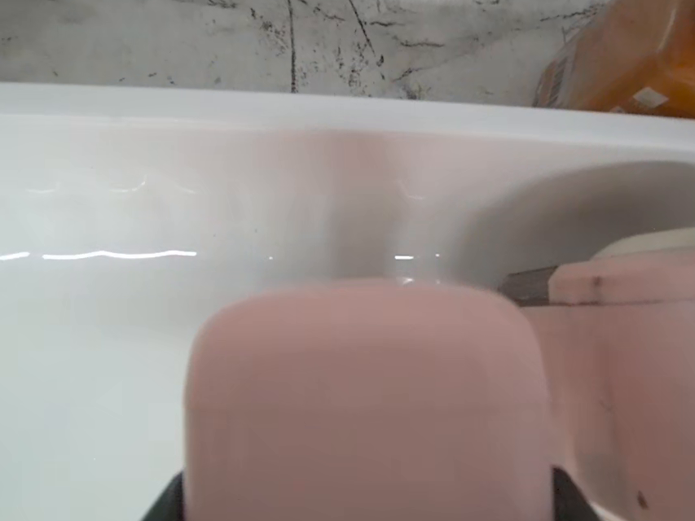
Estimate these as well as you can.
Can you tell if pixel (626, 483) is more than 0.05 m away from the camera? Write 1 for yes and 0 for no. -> 1
